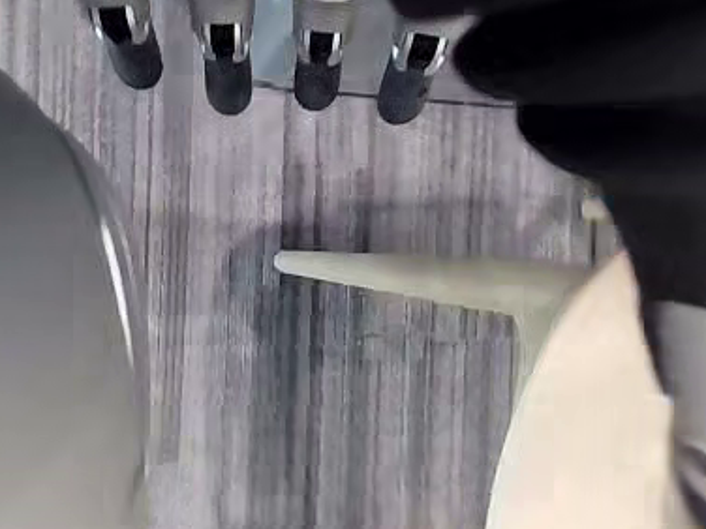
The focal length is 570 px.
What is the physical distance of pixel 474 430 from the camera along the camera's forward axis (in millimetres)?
663

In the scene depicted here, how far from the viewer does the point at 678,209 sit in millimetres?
68

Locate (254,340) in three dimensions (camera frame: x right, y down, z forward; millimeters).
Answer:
(-101, 76, 580)

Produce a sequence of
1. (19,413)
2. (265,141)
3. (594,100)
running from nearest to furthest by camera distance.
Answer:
(594,100)
(19,413)
(265,141)

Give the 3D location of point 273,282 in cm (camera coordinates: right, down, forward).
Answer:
(-8.3, 1.7, 58.2)

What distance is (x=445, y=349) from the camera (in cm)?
64.6

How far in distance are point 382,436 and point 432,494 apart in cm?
9.0

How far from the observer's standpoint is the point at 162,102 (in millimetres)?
533

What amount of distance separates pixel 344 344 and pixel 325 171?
184 millimetres

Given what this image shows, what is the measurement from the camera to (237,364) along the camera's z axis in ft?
1.89

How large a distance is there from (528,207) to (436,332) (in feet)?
0.60

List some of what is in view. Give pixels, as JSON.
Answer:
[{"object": "chair leg", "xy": [427, 280]}]

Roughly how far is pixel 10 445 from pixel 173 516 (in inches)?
19.90

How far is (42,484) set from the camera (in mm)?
120

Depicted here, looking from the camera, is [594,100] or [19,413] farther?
[19,413]

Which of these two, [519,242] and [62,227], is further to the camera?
[519,242]

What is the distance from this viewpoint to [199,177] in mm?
551

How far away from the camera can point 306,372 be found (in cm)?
59.9
